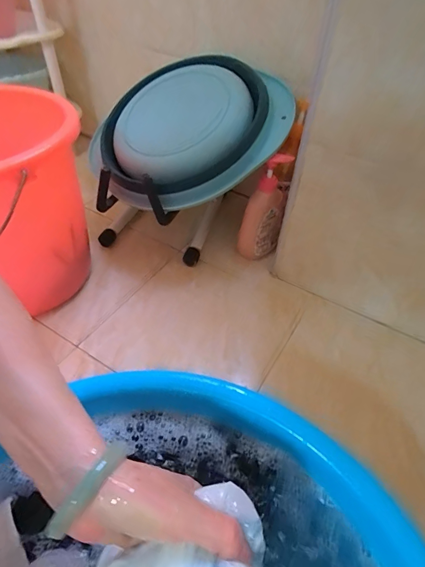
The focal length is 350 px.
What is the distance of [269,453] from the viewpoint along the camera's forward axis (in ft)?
1.180

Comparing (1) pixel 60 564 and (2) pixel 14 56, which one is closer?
(1) pixel 60 564

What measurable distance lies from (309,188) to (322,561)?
45.6cm

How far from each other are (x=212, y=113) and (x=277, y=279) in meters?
0.354

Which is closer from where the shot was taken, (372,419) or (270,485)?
(270,485)

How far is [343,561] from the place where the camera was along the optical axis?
30.7 centimetres

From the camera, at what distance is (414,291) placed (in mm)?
582

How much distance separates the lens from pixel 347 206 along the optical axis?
541 millimetres

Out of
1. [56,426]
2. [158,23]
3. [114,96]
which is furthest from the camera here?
[114,96]

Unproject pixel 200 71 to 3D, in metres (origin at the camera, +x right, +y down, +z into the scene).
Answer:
(-0.024, -0.421, 0.702)

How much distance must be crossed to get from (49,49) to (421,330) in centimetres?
102.1

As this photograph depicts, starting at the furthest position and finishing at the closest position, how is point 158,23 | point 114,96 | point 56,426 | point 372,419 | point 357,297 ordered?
point 114,96
point 158,23
point 357,297
point 372,419
point 56,426

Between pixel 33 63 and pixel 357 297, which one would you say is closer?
pixel 357 297

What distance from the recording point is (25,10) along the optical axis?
0.828m

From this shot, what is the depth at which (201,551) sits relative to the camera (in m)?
0.222

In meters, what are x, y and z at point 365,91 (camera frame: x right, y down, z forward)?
(0.221, -0.276, 0.506)

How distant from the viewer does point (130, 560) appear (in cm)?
24.8

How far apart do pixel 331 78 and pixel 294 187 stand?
0.515 feet

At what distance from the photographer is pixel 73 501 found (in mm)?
225

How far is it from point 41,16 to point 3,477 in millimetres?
918

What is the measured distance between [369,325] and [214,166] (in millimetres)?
416

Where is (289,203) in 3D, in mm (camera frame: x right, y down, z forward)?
(131, -136, 598)

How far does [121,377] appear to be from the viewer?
0.379m
